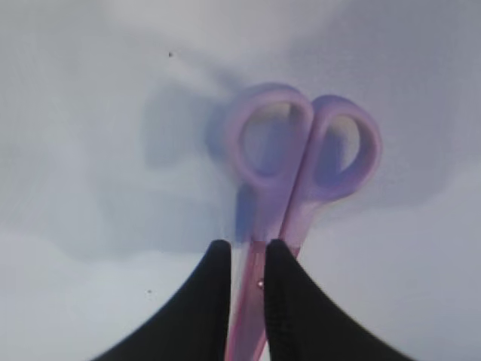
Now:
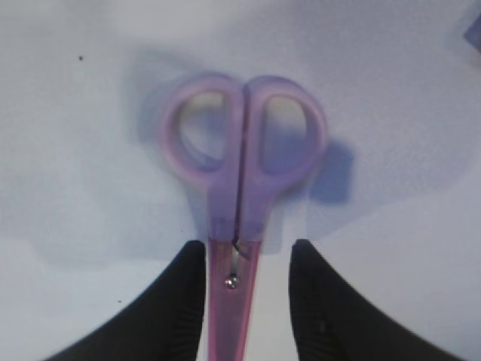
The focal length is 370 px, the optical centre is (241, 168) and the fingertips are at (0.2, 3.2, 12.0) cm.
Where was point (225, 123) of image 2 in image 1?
[289, 134]
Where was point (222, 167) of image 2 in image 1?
[279, 174]
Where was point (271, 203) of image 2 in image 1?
[317, 213]
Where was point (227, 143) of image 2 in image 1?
[289, 152]
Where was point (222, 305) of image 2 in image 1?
[252, 306]
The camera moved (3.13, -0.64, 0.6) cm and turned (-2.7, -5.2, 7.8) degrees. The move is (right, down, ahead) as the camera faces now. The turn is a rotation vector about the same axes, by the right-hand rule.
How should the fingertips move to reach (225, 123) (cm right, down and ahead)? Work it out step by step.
Same point in image 1: (289, 134)
Lens distortion: small
Without the rotation = (289, 134) rotated by (2.7, 5.2, -7.8) degrees = (318, 107)
Disparity in x = 318 − 225 = 93 px
Pixels from centre = 318 − 241 = 77 px
Depth = (focal length × move right − pixels from centre × move ahead) ÷ disparity = (370 × 3.13 − 77 × 0.6) ÷ 93 = (1158.1 − 46.2) ÷ 93 = 1111.9 ÷ 93 = 12.0 cm
Right of the camera = (x − centre x) × depth ÷ focal length = (225 − 241) × 12.0 ÷ 370 = -0.5 cm
Down from the camera = (y − centre y) × depth ÷ focal length = (123 − 168) × 12.0 ÷ 370 = -1.5 cm
Offset = (right, down, depth) − fingertips = (-0.5, -1.5, 12.0) − (0.2, 3.2, 12.0) = (-0.7, -4.7, 0.0) cm
Between the fingers? no
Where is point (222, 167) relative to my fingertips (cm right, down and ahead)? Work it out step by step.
Same point in image 1: (279, 174)
Lens distortion: small
Without the rotation = (279, 174) rotated by (2.7, 5.2, -7.8) degrees = (313, 149)
Disparity in x = 313 − 222 = 91 px
Pixels from centre = 313 − 241 = 72 px
Depth = (focal length × move right − pixels from centre × move ahead) ÷ disparity = (370 × 3.13 − 72 × 0.6) ÷ 91 = (1158.1 − 43.2) ÷ 91 = 1114.9 ÷ 91 = 12.3 cm
Right of the camera = (x − centre x) × depth ÷ focal length = (222 − 241) × 12.3 ÷ 370 = -0.6 cm
Down from the camera = (y − centre y) × depth ÷ focal length = (167 − 168) × 12.3 ÷ 370 = 0.0 cm
Offset = (right, down, depth) − fingertips = (-0.6, 0.0, 12.3) − (0.2, 3.2, 12.0) = (-0.8, -3.2, 0.3) cm
Between the fingers? no
